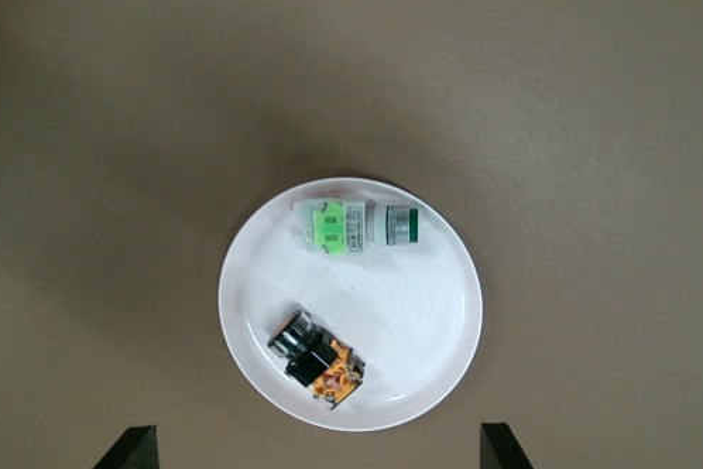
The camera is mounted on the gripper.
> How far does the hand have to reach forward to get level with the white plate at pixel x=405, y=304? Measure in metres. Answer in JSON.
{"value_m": 0.224}
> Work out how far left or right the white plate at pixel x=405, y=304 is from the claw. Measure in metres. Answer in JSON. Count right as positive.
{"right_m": 0.049}
